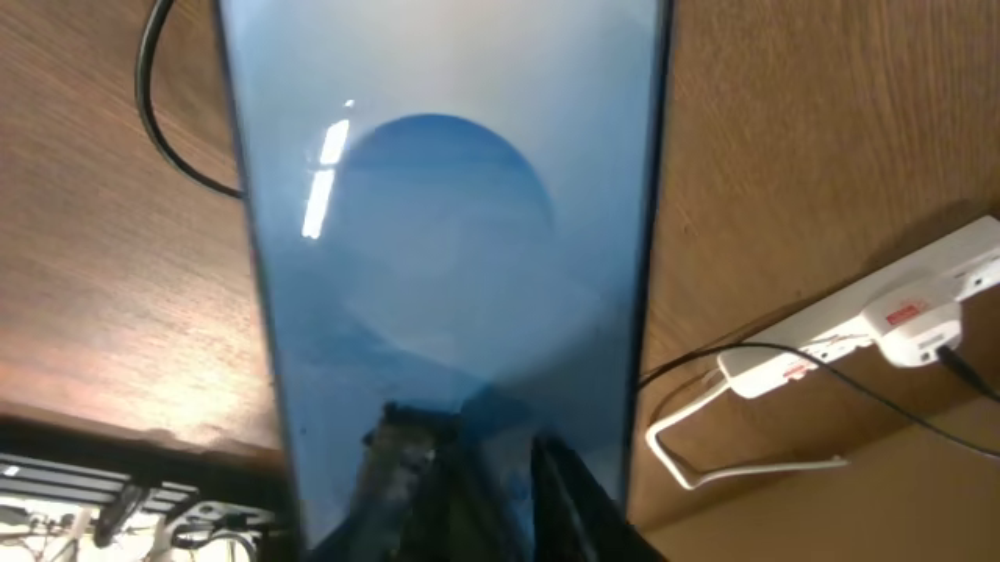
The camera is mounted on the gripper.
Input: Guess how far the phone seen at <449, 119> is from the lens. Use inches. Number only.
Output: 3.1
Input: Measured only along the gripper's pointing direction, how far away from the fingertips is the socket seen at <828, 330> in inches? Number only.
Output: 9.8
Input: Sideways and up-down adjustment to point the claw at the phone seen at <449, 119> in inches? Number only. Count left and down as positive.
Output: [0.3, -2.4]
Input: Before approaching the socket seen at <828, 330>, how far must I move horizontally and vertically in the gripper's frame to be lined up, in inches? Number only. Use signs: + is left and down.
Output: [-9.5, 4.9]
